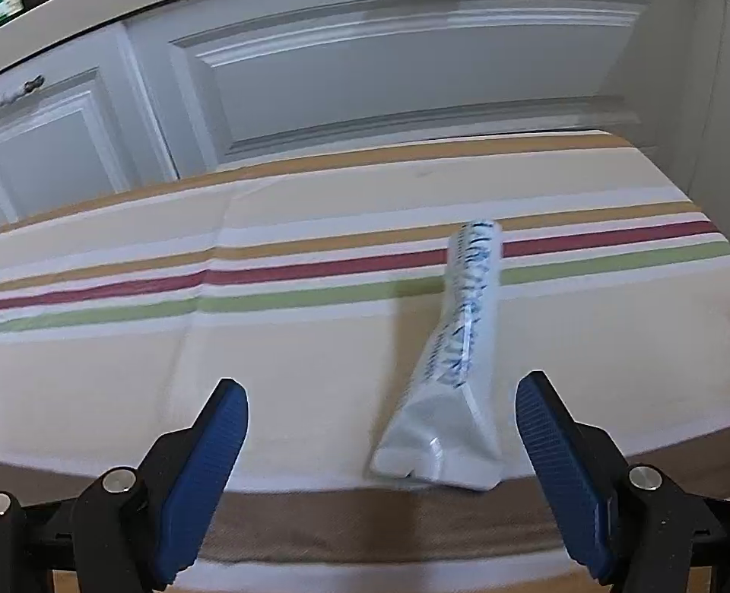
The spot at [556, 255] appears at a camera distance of twenty-two centimetres.
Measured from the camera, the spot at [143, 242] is twenty-eight centimetres away.
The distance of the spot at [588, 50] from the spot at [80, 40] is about sixty-nine centimetres.
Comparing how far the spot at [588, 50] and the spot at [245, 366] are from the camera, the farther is the spot at [588, 50].
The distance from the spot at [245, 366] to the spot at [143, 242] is fourteen centimetres.
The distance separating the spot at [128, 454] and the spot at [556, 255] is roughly twenty-two centimetres.
